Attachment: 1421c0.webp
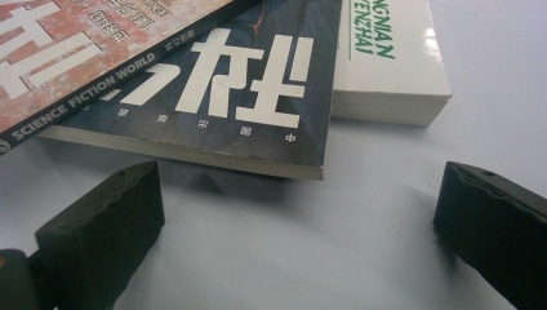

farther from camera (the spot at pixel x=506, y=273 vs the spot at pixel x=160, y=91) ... The spot at pixel x=160, y=91
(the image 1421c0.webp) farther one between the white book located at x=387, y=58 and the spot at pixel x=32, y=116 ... The white book located at x=387, y=58
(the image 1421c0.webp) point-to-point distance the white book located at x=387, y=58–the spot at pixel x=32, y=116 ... 12 cm
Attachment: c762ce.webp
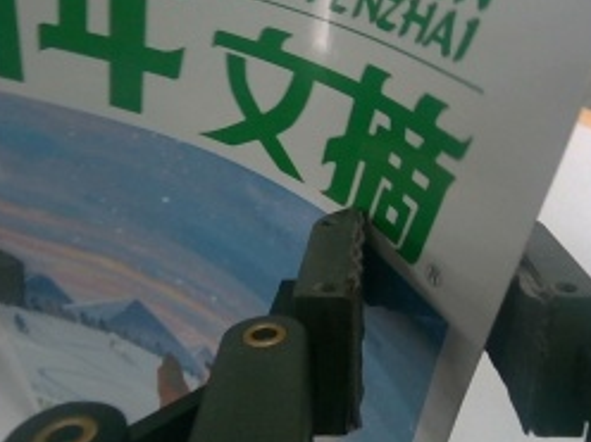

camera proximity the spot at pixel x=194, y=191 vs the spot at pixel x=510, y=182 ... The spot at pixel x=510, y=182
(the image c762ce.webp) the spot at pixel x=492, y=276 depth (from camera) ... 8 cm
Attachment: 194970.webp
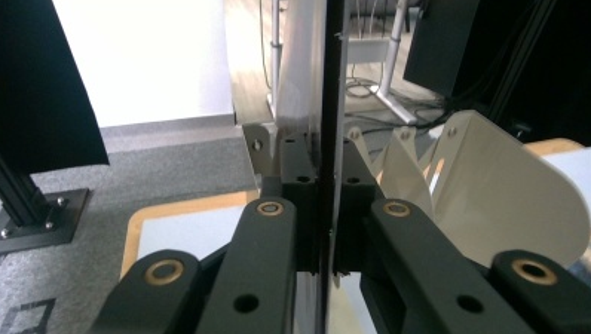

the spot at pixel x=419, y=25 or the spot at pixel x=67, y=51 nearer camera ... The spot at pixel x=67, y=51
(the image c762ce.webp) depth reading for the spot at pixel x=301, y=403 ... 6 cm
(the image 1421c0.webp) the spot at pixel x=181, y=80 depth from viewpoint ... 9 cm
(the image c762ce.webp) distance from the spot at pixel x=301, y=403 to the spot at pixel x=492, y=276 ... 4 cm
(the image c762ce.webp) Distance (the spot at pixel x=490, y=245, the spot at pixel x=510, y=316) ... 1 cm
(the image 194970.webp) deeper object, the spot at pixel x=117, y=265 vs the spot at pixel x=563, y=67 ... The spot at pixel x=563, y=67
